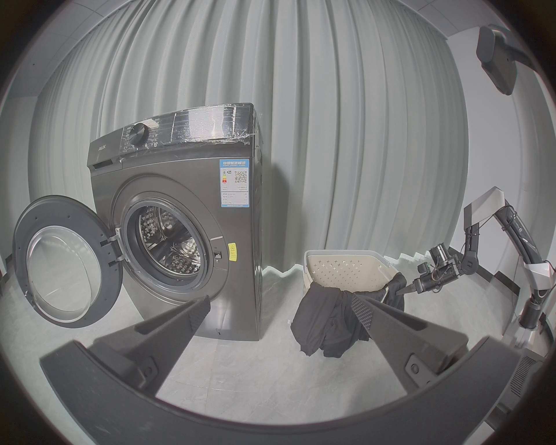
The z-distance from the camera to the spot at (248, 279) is four hundred twenty-seven millimetres.
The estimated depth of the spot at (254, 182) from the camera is three hundred fifty-five millimetres.
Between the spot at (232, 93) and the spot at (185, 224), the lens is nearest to the spot at (185, 224).
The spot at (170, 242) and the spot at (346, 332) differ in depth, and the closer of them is the spot at (346, 332).
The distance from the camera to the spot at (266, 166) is eight hundred forty-nine millimetres.
